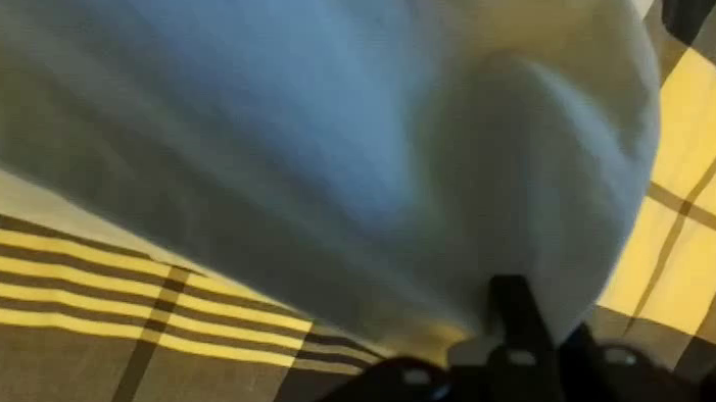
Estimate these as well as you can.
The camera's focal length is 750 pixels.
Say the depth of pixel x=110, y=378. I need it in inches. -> 13.0 inches.
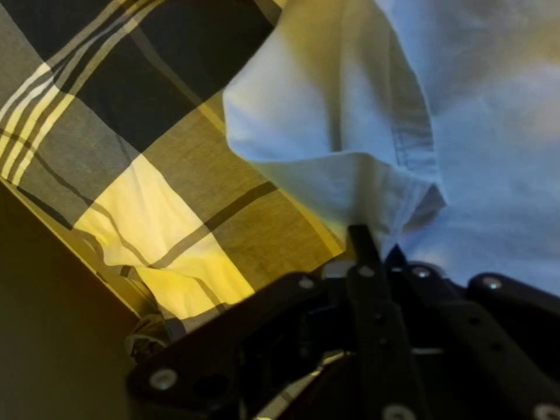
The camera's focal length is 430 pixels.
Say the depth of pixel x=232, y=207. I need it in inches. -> 13.6 inches.
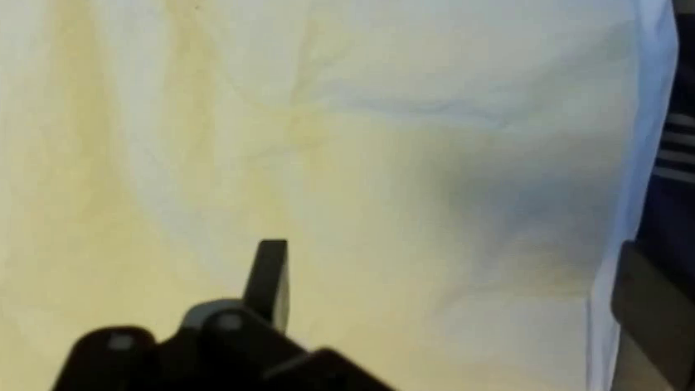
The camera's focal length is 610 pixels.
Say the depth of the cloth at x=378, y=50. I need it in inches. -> 11.5 inches.
